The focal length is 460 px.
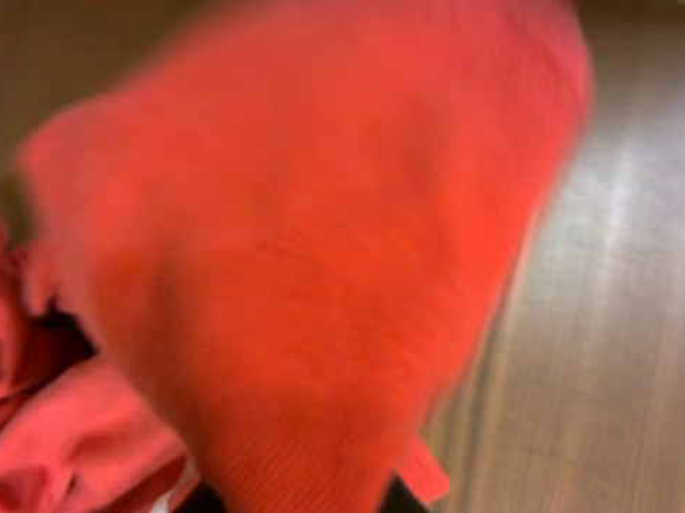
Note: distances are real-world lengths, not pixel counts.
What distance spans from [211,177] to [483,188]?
17.3cm

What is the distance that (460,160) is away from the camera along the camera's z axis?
1.017 feet

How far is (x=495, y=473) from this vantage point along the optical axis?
27.3 cm

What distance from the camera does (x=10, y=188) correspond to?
0.272m

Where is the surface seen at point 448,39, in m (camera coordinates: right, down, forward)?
(0.073, -0.151, 0.325)

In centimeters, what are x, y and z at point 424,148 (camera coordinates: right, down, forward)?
(5.3, -7.0, 30.5)

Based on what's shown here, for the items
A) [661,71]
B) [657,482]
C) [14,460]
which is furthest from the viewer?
[661,71]

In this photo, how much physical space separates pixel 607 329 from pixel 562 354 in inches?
1.26

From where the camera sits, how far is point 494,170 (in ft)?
1.034

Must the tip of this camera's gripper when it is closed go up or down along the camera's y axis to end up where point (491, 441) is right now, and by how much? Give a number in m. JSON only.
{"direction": "down", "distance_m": 0.073}

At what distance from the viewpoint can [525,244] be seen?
0.969 ft

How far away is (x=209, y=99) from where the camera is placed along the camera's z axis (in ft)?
0.952

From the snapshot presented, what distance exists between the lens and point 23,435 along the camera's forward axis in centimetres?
23.0

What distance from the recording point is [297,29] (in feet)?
1.024

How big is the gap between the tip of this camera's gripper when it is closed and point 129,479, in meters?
0.193

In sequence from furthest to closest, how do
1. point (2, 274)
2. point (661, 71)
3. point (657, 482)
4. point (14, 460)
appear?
point (661, 71)
point (657, 482)
point (2, 274)
point (14, 460)

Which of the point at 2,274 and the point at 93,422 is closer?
the point at 93,422

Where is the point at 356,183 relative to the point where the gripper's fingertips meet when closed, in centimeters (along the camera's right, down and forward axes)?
(1.5, -7.8, 18.4)

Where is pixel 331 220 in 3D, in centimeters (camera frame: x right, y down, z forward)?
(-0.6, -2.0, 26.1)

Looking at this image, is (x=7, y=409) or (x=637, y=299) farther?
(x=637, y=299)

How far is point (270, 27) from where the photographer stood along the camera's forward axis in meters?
0.311

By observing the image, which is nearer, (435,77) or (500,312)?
(500,312)

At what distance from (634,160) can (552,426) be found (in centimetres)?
17.7

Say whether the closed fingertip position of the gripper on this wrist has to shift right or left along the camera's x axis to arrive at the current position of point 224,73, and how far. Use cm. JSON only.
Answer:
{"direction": "left", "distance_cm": 7.0}

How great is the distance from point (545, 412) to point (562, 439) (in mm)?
18

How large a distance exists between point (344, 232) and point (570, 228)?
14.6cm

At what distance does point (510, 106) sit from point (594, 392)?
191 mm
